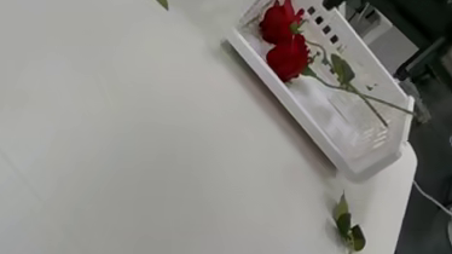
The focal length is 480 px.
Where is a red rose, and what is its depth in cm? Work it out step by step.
Position in the image: (288, 61)
Edge pixels: (281, 42), (298, 75)
Span in the image = sqrt((298 - 281)^2 + (75 - 42)^2) = 37 px
Physical span: about 6.6 cm
Depth = focal length * physical span / span in the image = 480 * 6.6 / 37 = 85.6 cm
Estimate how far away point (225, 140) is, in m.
0.664
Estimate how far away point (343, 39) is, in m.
0.980
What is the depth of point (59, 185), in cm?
44.9
